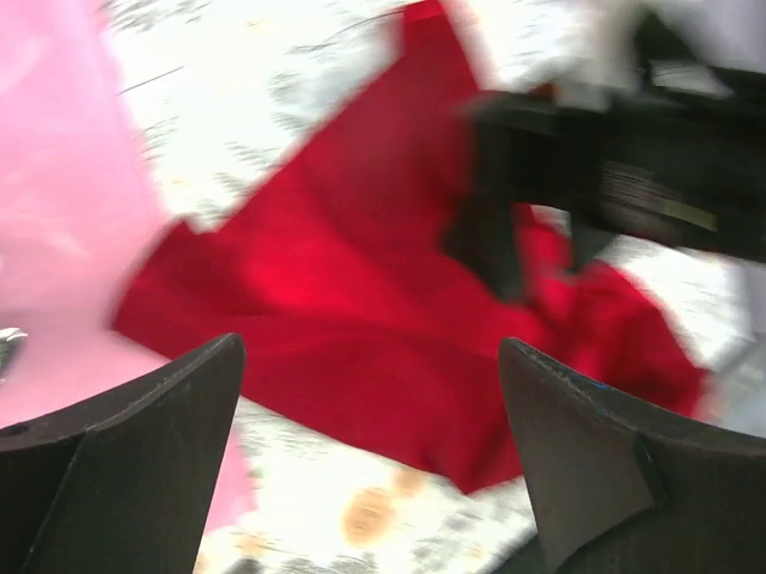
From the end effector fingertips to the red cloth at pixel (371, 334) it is 15 centimeters.
